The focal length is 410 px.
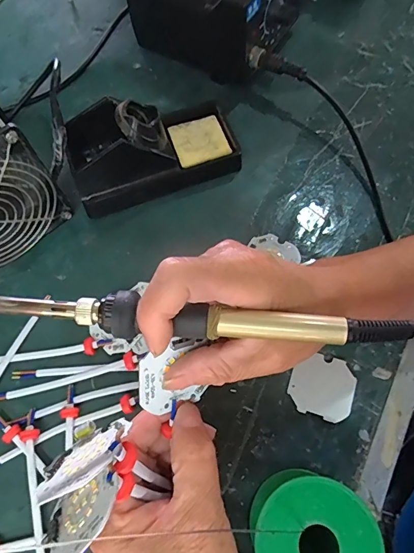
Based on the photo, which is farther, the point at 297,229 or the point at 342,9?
the point at 342,9

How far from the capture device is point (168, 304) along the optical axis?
0.563 feet

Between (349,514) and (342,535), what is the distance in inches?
0.45

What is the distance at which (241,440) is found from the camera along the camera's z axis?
0.304m

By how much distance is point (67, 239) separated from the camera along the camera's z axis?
0.371m

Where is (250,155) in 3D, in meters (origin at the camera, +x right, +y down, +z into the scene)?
(0.043, -0.118, 0.394)

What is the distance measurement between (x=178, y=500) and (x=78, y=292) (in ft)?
0.674

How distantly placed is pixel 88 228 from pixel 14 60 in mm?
242

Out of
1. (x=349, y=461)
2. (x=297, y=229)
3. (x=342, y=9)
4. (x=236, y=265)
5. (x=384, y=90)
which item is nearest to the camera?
(x=236, y=265)

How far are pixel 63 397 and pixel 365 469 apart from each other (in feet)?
0.766

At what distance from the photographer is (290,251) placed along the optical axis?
0.360 m

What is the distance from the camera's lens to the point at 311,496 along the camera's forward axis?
9.07 inches

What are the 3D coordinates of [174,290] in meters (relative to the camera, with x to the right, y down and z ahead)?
(-0.014, 0.006, 0.171)

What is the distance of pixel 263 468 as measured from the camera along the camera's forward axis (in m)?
0.297

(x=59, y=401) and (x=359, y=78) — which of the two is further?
(x=359, y=78)

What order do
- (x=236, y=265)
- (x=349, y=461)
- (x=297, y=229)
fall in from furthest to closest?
(x=297, y=229)
(x=349, y=461)
(x=236, y=265)

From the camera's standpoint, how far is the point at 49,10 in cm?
48.7

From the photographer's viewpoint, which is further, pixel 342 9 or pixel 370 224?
pixel 342 9

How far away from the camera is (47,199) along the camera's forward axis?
33.6 cm

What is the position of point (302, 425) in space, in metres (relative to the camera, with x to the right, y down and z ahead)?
(0.073, 0.113, 0.307)

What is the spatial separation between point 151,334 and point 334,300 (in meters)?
0.103

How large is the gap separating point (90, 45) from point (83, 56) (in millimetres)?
17

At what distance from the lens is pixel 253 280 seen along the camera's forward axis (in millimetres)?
187
